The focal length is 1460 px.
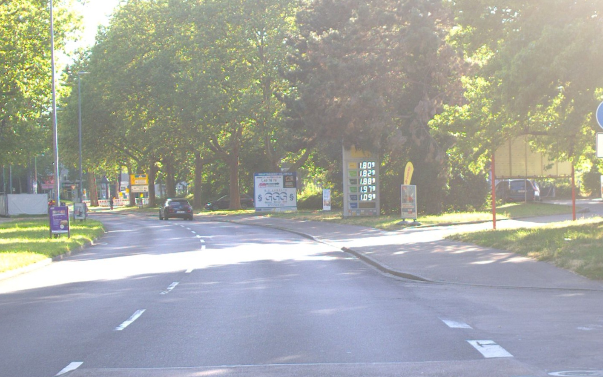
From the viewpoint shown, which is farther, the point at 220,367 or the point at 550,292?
the point at 550,292

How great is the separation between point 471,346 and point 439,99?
159 feet

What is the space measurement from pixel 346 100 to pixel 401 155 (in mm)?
7120

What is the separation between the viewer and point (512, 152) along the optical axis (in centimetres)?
4515

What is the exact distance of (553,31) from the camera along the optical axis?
110 feet

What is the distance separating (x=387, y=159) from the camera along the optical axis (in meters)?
71.6

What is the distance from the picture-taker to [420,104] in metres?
65.5

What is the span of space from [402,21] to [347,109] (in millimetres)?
4677

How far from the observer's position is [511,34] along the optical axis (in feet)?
135

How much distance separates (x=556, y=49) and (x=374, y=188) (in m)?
40.8

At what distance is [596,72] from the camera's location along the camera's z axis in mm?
31164

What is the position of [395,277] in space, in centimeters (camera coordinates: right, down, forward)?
(169, 160, 2626)

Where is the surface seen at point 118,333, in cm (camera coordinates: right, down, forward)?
(-204, 160, 1622)

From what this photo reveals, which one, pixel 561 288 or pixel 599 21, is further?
pixel 599 21

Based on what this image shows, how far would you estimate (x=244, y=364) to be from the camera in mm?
13112

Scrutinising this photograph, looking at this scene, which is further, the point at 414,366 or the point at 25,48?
the point at 25,48

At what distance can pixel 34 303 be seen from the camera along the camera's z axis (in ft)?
70.7

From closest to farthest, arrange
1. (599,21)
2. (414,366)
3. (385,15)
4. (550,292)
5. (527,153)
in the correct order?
(414,366), (550,292), (599,21), (527,153), (385,15)

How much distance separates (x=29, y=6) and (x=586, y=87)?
45.1m

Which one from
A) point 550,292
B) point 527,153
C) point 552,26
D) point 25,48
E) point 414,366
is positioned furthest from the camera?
point 25,48

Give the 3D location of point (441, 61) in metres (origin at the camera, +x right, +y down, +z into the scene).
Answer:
(5.99, -5.39, 62.47)

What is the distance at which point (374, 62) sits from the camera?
63.0 meters

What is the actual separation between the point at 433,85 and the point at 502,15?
2519 cm
